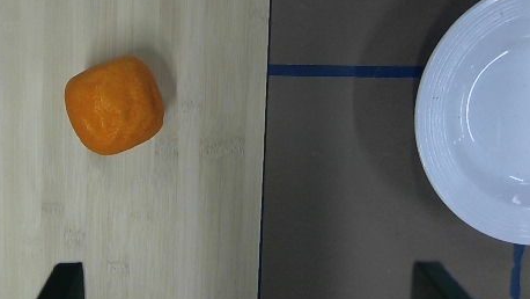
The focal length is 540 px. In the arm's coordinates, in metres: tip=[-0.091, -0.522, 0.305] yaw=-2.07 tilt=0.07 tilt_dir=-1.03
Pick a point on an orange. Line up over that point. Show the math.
Orange: at (112, 99)
Spot straight below the gripper: (208, 131)
Offset right in the picture ≈ -0.071 m
Offset up in the picture ≈ 0.036 m
Picture right, in the arm's axes = (cos(yaw), sin(yaw)) = (cos(-2.07), sin(-2.07)) = (-0.479, -0.878)
Picture up, in the arm's axes = (-sin(yaw), cos(yaw)) = (0.878, -0.479)
Move = offset right × picture right + offset up × picture up = -0.071 × (-0.479, -0.878) + 0.036 × (0.878, -0.479) = (0.066, 0.045) m
Target = tip + move = (-0.091, -0.522) + (0.066, 0.045) = (-0.025, -0.477) m
Length of the move = √(0.066² + 0.045²) = 0.080 m
Lined up already (within 0.02 m)? 0.080 ≥ 0.02, so no
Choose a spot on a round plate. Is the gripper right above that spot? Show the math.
Round plate: at (493, 93)
Spot straight below the gripper: (208, 131)
Offset right in the picture ≈ 0.249 m
Offset up in the picture ≈ 0.026 m
Picture right, in the arm's axes = (cos(yaw), sin(yaw)) = (cos(-2.07), sin(-2.07)) = (-0.479, -0.878)
Picture up, in the arm's axes = (-sin(yaw), cos(yaw)) = (0.878, -0.479)
Move = offset right × picture right + offset up × picture up = 0.249 × (-0.479, -0.878) + 0.026 × (0.878, -0.479) = (-0.096, -0.231) m
Target = tip + move = (-0.091, -0.522) + (-0.096, -0.231) = (-0.187, -0.753) m
Length of the move = √((-0.096)² + (-0.231)²) = 0.250 m
Lined up (within 0.02 m)? 0.250 ≥ 0.02, so no
